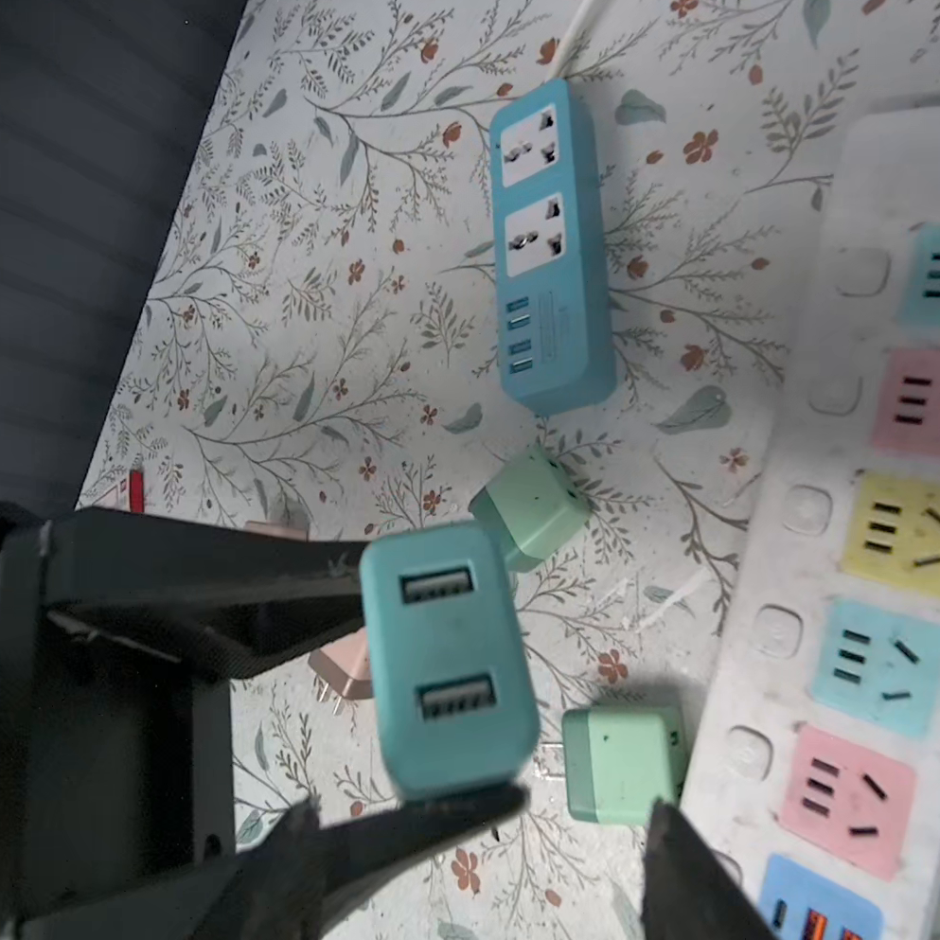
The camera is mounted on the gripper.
For a 5 cm opening, is the teal USB plug @ 450,668 narrow enough? Yes or no? Answer: yes
hey which is further back, the green plug @ 531,506 or the teal USB plug @ 450,668 Answer: green plug
the depth at the power strip @ 834,747? Measure in centimetres. Just the number. Answer: 21.2
